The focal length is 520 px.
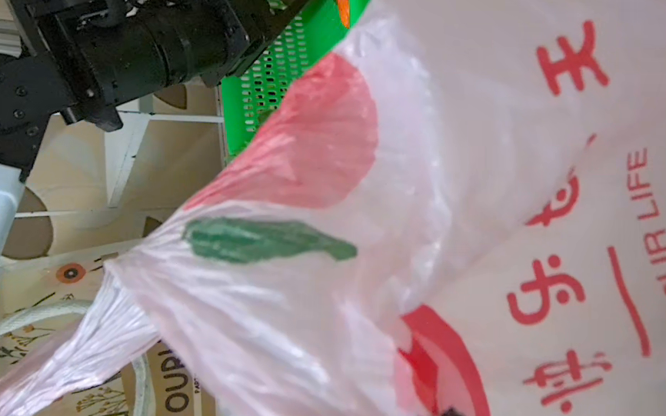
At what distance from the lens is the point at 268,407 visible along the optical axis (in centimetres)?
9.0

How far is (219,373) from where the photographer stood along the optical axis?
0.095m

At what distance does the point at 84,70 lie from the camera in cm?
39.5

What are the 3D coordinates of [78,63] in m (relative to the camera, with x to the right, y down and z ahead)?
(-0.170, -0.096, 0.393)

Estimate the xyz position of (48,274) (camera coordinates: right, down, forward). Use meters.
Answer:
(-0.309, 0.064, 0.670)

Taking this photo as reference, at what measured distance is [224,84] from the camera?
20.98 inches

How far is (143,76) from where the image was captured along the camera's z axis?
41.2 cm

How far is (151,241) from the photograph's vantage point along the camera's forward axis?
0.110 m

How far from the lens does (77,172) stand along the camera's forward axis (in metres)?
0.883

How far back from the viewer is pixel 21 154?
1.247 feet

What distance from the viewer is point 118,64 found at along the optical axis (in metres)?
0.401
